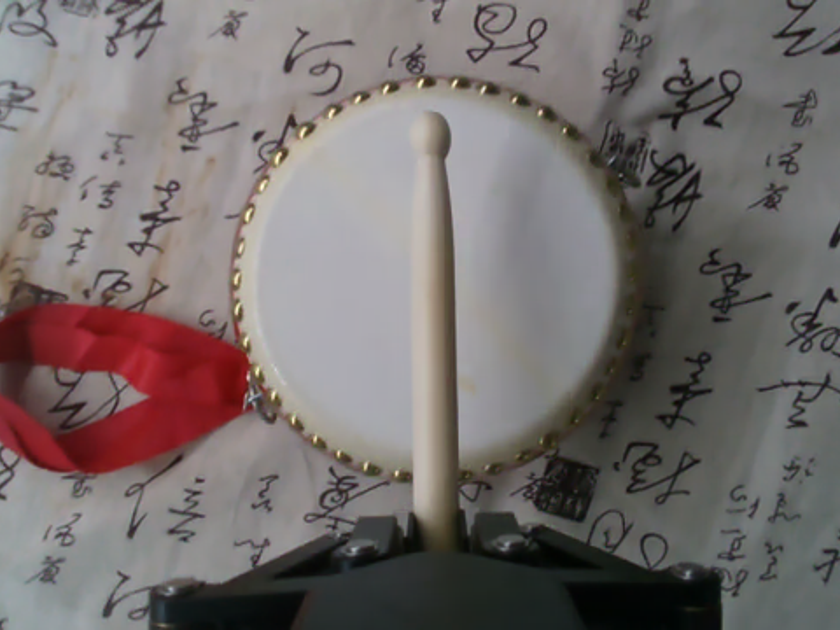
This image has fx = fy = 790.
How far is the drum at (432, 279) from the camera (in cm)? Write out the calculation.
Actual size ≈ 16.0 cm
Opposite edges: (231, 279), (634, 279)
Apparent size = 634 - 231 = 403 px
Depth = focal length * actual size / apparent size = 790 * 16.0 / 403 = 31.4 cm
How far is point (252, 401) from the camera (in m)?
0.420
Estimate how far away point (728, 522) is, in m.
0.423
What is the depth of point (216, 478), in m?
0.425
